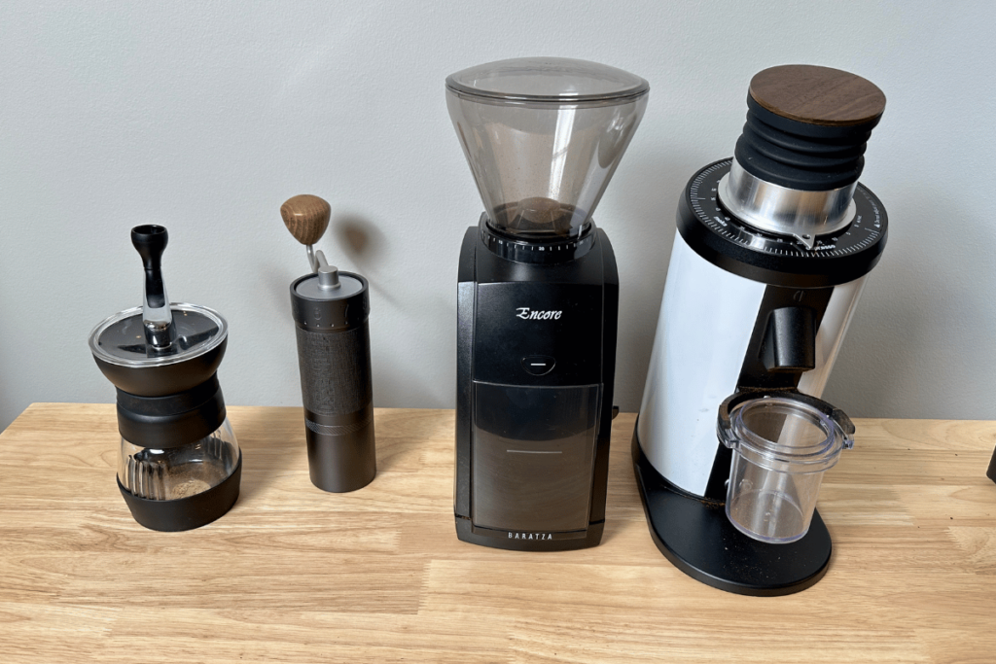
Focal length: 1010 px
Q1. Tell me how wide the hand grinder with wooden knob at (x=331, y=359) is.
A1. 4.9 cm

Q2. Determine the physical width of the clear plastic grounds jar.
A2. 7.3 cm

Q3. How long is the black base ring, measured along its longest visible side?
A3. 7.3 cm

